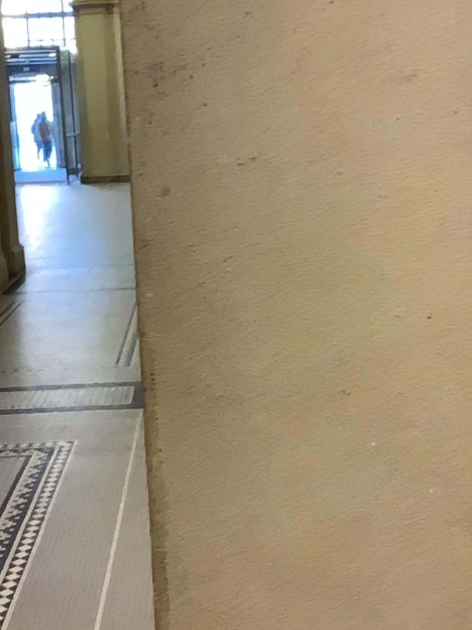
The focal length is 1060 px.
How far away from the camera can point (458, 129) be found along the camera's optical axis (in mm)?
1476

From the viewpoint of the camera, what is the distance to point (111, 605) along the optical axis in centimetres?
349

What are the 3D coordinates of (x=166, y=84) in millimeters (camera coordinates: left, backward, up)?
(97, -1461, 319)

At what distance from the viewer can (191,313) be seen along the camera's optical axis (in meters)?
1.52

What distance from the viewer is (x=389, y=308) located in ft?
5.00

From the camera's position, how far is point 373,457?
1.57 m

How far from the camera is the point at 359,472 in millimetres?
1573

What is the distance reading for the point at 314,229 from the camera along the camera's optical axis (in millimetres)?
1501

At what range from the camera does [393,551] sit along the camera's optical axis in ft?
5.25

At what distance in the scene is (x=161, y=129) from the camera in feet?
4.81

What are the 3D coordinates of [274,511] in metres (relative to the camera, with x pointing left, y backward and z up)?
(-0.06, -1.58, -0.29)

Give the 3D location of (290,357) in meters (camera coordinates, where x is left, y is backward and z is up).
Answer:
(-0.08, -1.54, -0.06)
